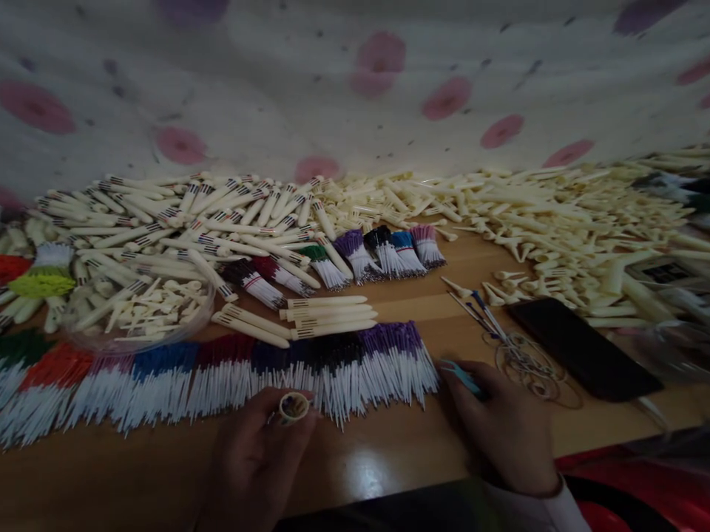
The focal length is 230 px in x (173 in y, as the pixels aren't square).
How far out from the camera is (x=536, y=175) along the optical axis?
69.5 cm

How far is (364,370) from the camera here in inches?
11.61

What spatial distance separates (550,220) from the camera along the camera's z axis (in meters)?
0.518

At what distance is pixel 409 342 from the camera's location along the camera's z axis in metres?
0.324

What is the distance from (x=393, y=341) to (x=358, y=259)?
161 mm

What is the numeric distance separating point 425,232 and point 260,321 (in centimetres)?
34.0

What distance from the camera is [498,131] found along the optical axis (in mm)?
551

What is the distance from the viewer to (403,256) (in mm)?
413

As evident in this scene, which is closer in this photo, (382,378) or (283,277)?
(382,378)

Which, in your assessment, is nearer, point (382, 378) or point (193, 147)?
point (382, 378)

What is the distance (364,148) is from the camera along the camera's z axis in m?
0.476

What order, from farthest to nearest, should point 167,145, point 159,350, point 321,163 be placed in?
point 321,163 → point 167,145 → point 159,350

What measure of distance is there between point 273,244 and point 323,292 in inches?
5.12

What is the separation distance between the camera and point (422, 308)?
0.380 metres

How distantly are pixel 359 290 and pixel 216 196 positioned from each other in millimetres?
327

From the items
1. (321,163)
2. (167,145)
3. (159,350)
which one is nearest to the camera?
(159,350)

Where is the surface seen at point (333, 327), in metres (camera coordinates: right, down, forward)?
(-0.031, 0.110, 0.315)

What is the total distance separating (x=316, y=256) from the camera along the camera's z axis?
374mm

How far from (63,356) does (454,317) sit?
0.532 metres

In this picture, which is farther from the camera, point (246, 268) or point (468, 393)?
point (246, 268)

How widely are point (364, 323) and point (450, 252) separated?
262 millimetres

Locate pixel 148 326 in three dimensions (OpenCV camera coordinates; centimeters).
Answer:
(-26.2, 10.4, 24.7)

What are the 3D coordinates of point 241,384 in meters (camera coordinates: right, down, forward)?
(-0.134, 0.187, 0.253)
